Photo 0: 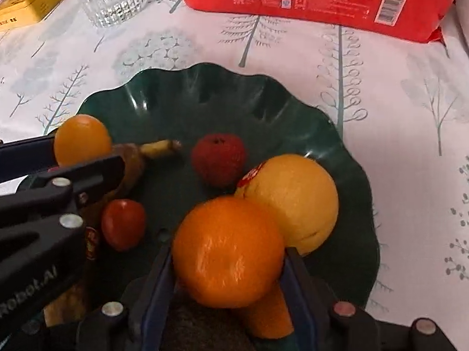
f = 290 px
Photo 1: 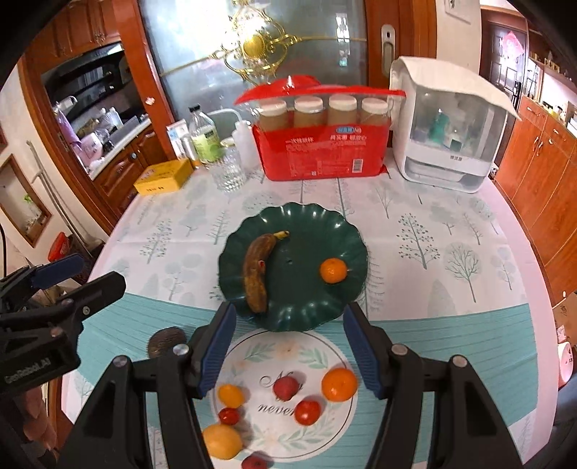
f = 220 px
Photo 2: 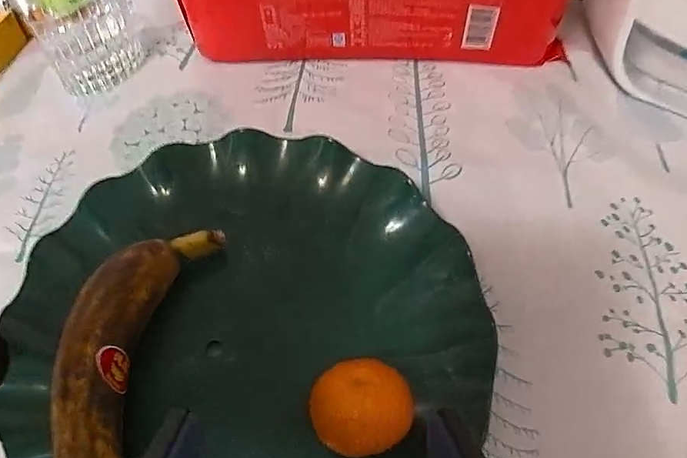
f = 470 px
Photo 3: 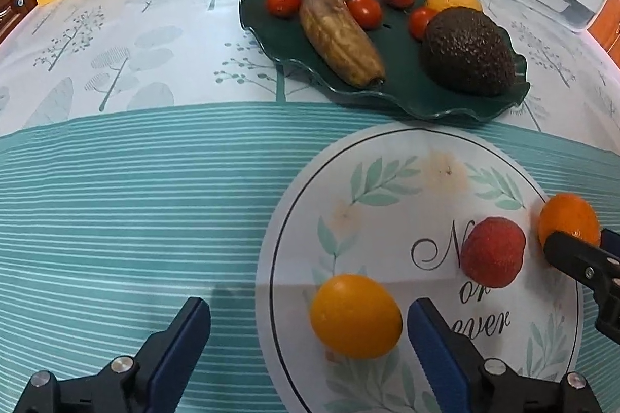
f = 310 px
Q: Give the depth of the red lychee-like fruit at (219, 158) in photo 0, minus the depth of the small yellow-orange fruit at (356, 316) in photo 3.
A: 5.4 cm
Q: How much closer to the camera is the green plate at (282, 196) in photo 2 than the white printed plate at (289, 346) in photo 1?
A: 4.2 cm
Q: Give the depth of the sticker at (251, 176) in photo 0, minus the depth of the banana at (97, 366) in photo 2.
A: -4.5 cm
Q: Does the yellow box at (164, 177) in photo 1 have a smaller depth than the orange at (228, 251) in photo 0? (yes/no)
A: No
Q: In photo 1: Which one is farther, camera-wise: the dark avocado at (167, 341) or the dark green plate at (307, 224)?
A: The dark green plate
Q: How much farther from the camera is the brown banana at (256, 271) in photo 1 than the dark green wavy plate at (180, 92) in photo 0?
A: 12.6 cm
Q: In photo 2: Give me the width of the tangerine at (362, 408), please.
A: ~4.0 cm
